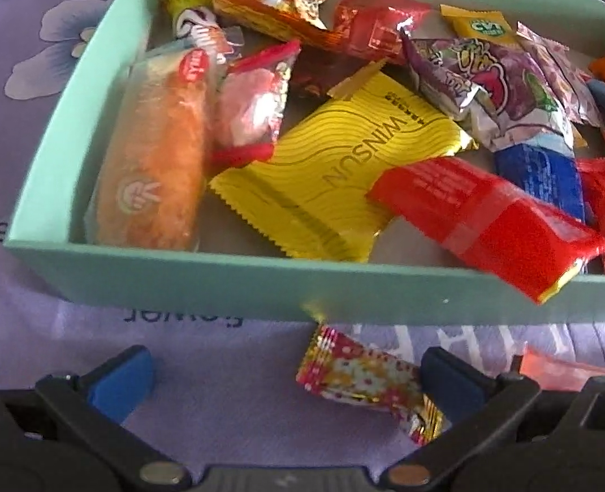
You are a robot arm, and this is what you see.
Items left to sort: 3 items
**Is the box at (393, 296) further back in the scene than point (551, 291)? True or false?**
true

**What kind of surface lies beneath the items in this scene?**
The items rest on a purple cloth with printed lettering and a flower design.

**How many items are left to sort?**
3 items

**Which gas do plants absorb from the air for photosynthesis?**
Carbon dioxide

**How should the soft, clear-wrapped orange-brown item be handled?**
It should be gripped gently so that its soft contents are not crushed.

**Where along the depth axis is point (515, 243), counting from the camera? Measure in centimetres. Digits only.**
11.6

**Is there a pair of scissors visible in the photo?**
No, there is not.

